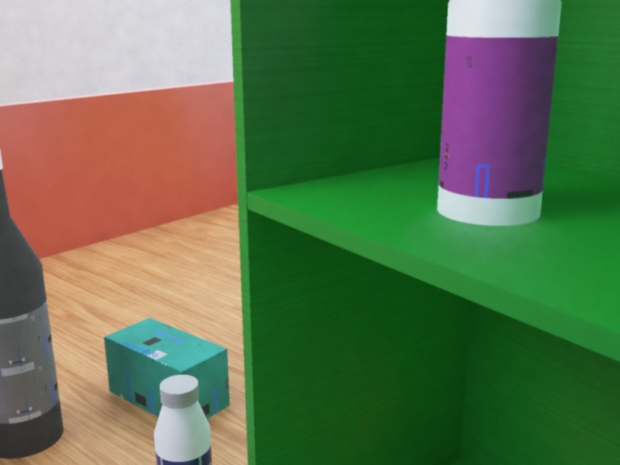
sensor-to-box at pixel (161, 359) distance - 29 inches.
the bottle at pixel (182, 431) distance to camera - 22 inches.
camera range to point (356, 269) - 21 inches.
